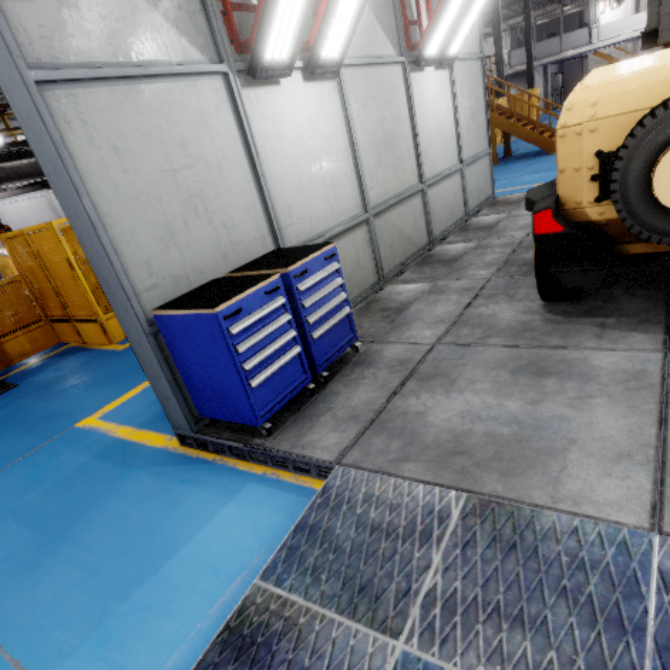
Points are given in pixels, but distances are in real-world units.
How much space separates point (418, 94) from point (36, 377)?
26.6ft

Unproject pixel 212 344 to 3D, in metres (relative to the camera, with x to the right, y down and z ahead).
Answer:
(-0.97, 0.10, 3.66)

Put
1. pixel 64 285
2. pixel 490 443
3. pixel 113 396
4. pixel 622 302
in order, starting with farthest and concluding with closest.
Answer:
pixel 64 285 → pixel 113 396 → pixel 622 302 → pixel 490 443

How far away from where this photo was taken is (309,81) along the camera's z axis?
5777mm

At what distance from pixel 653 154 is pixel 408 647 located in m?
3.51

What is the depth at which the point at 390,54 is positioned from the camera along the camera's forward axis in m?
7.33

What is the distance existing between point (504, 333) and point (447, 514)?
248 centimetres

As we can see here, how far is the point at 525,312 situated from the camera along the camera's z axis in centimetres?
496

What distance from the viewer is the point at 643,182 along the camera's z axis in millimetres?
3325

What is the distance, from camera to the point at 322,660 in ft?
6.90

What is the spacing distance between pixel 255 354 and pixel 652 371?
312cm

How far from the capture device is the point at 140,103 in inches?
158

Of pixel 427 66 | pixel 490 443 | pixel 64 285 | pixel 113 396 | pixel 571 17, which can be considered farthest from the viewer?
pixel 571 17

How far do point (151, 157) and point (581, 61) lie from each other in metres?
57.4

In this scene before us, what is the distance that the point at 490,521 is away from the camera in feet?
8.26

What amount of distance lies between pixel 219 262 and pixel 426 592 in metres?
3.55

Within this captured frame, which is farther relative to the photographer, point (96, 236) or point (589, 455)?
point (96, 236)

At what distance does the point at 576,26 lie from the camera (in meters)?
47.4

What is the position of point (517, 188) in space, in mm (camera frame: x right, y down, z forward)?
(5081, -3978, 13019)

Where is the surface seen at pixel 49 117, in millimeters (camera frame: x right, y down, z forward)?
(-1972, -1477, 3392)

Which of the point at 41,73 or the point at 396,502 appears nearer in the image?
the point at 396,502

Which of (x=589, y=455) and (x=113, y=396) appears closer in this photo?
(x=589, y=455)

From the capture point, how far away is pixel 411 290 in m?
6.56
